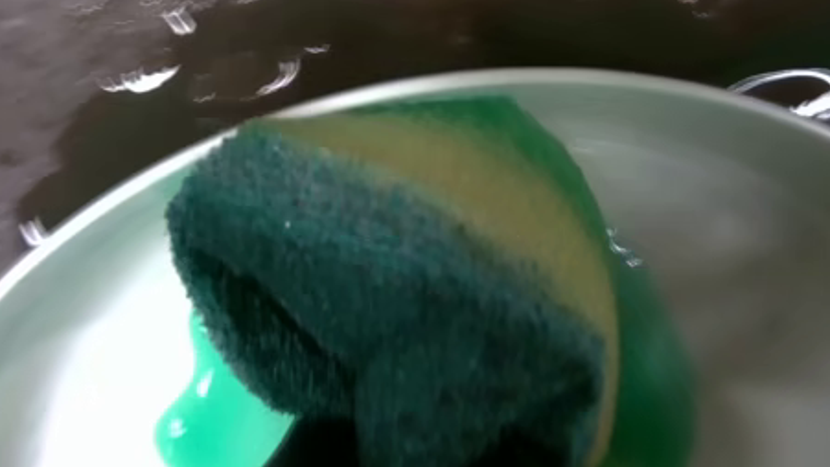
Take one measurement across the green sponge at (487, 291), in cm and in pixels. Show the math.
Actual span ~ 7.0 cm
Edge pixels: (188, 291), (652, 291)
Span in pixels = 652 - 188 = 464 px
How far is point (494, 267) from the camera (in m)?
0.07
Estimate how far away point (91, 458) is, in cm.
10.2
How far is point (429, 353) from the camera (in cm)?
6.7
